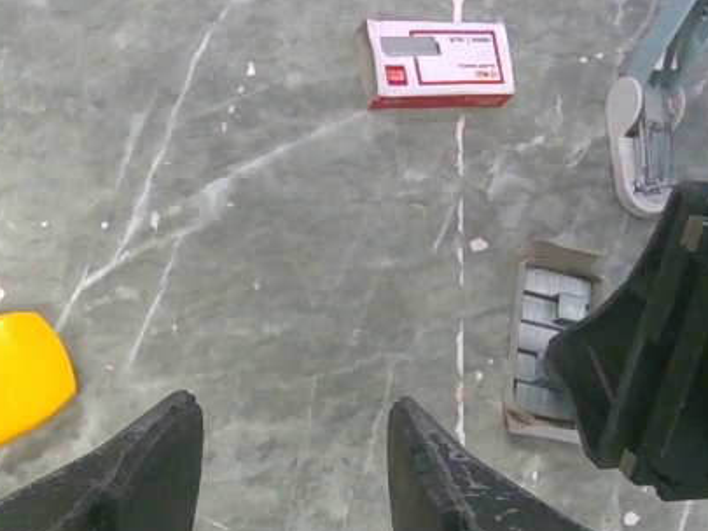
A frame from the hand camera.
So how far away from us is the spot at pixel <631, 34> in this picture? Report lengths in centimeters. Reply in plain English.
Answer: The photo places the spot at pixel <631, 34> at a depth of 41.3cm.
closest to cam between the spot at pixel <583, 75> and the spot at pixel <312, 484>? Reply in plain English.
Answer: Checking the spot at pixel <583, 75> against the spot at pixel <312, 484>, the one with less depth is the spot at pixel <312, 484>.
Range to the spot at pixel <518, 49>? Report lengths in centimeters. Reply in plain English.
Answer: The photo places the spot at pixel <518, 49> at a depth of 38.8cm.
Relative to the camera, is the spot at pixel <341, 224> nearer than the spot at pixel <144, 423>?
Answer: no
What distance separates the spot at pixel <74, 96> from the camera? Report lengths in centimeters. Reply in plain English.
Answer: From the viewpoint of this photo, the spot at pixel <74, 96> is 31.2cm away.
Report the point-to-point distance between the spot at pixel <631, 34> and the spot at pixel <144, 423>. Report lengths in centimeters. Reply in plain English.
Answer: The real-world distance between the spot at pixel <631, 34> and the spot at pixel <144, 423> is approximately 37.2cm.
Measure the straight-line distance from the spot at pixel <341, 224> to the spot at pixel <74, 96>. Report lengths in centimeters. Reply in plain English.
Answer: The spot at pixel <341, 224> and the spot at pixel <74, 96> sit about 12.3cm from each other.
